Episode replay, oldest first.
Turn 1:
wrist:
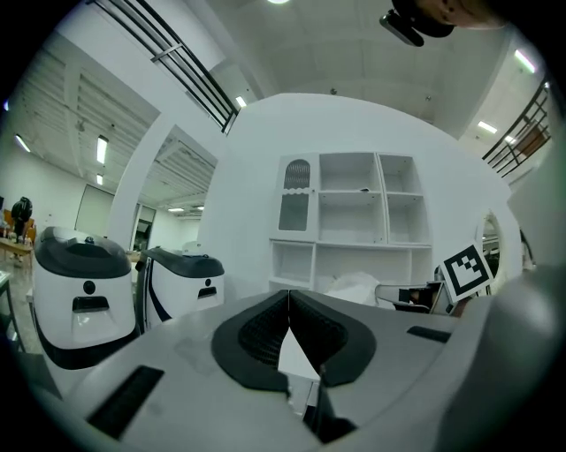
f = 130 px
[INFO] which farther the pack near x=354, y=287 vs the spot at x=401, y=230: The spot at x=401, y=230.
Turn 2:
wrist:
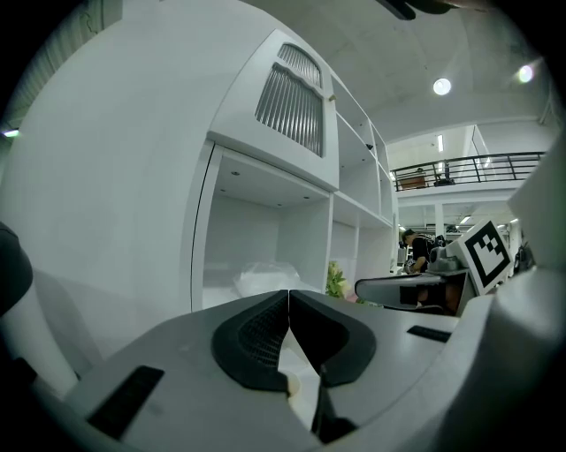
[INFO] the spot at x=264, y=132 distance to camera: 8 in.
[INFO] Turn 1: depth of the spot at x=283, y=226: 33 in.
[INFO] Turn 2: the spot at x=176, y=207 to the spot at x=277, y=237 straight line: 15 in.
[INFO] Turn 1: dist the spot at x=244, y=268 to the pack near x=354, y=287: 42 in.
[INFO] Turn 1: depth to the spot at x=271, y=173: 51 in.
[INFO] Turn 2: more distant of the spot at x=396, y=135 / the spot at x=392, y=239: The spot at x=396, y=135.
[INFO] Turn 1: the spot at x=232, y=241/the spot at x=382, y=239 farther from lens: The spot at x=232, y=241.
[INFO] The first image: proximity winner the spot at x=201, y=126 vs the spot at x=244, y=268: The spot at x=244, y=268.
